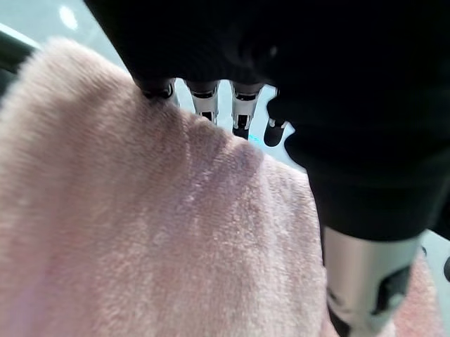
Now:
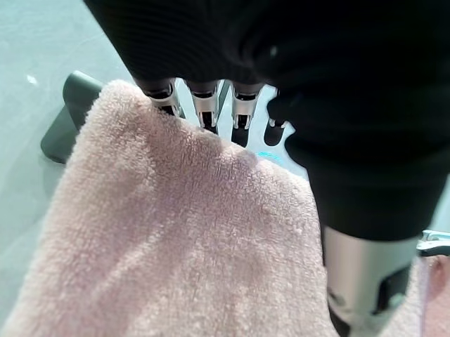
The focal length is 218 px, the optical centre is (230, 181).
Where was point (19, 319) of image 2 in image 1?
out of view
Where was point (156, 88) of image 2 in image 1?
on the gripper
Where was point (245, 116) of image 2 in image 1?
on the gripper
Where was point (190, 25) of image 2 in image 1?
on the gripper
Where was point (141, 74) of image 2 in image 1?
on the gripper
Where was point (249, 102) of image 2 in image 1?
on the gripper
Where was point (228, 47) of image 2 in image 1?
on the gripper
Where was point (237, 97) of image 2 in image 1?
on the gripper
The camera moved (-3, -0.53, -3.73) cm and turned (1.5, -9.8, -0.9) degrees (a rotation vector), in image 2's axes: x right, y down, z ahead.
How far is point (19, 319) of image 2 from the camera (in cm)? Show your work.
In image 1: out of view, so can't triangulate
Depth: about 10.3 cm
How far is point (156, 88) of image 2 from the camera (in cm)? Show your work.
In image 1: it moves with the camera, so can't triangulate
Depth: about 11.8 cm
